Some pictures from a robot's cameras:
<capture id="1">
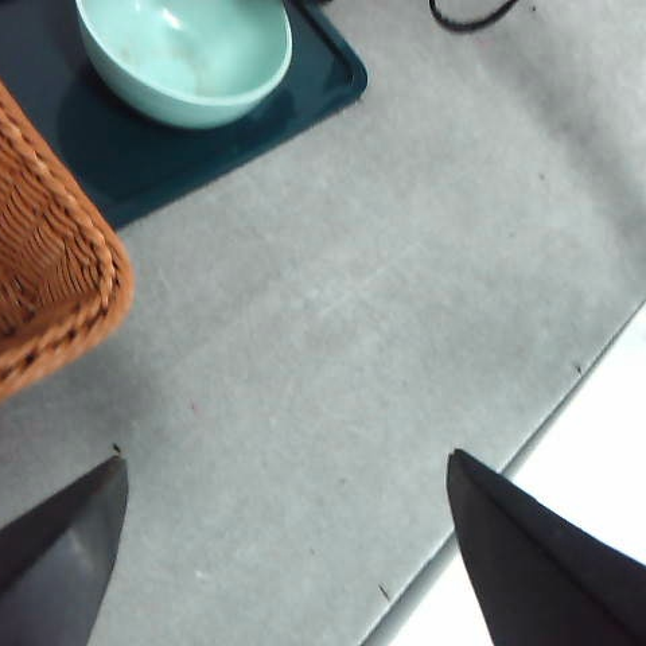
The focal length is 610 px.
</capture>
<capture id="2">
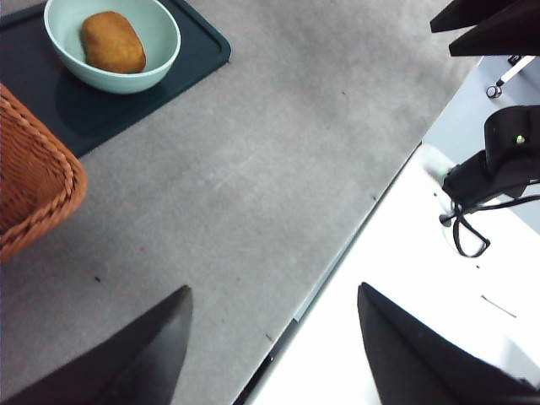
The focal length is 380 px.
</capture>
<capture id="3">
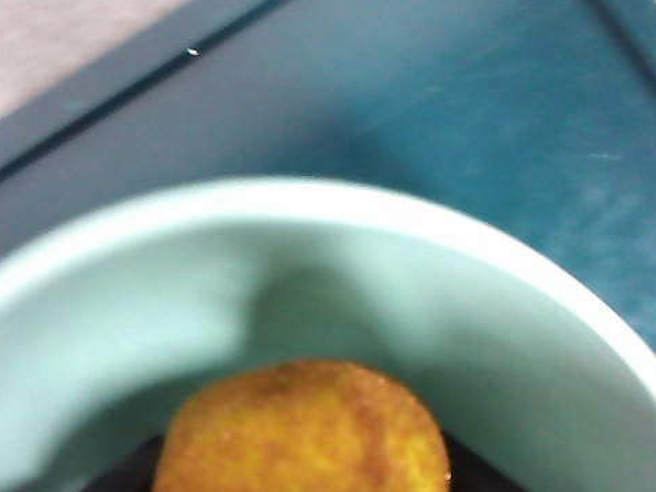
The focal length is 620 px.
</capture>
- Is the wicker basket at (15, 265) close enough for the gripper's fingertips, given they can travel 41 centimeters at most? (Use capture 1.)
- Yes.
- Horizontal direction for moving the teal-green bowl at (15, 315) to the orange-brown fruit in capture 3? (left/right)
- Right.
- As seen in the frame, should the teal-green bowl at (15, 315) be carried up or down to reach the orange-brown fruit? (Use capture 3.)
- Down.
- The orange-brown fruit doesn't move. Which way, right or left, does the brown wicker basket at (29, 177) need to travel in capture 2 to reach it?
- Right.
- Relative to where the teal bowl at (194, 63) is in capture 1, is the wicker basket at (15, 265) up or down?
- Down.
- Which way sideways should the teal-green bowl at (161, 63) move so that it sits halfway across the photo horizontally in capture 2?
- Right.
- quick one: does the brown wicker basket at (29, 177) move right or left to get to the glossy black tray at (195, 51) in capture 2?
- Right.
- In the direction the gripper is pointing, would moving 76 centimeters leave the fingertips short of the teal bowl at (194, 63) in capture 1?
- No.
